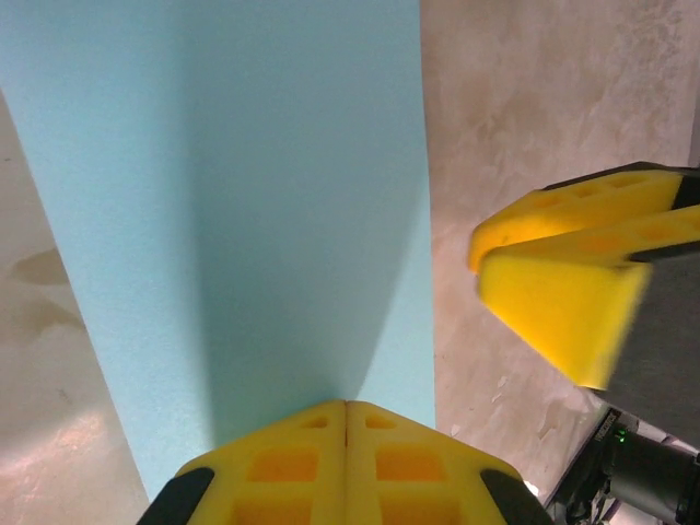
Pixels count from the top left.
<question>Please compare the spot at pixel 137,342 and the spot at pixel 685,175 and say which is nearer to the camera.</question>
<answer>the spot at pixel 137,342</answer>
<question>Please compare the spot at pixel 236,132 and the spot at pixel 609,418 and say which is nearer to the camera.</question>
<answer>the spot at pixel 236,132</answer>
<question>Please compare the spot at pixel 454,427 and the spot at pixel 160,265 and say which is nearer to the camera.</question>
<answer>the spot at pixel 160,265</answer>
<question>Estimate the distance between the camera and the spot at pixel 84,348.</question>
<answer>9.6 cm</answer>
